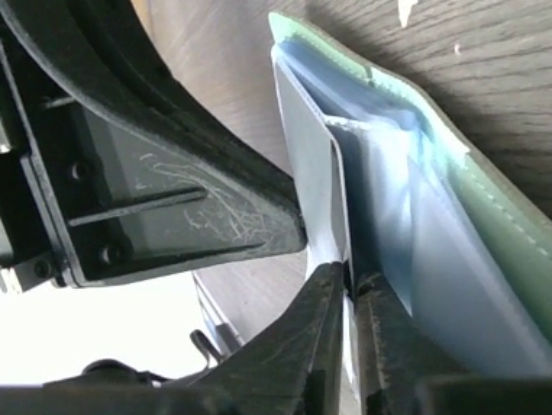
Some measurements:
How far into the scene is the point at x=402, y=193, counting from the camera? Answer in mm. It's roughly 121 millimetres from the lens.
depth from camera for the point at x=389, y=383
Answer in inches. That's 3.1 inches.
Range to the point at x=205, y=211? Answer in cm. 20.3 centimetres.
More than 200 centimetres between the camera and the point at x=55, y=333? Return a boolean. False
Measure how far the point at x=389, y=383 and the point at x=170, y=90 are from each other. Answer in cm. approx 16.3 centimetres
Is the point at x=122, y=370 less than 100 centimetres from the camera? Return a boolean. True
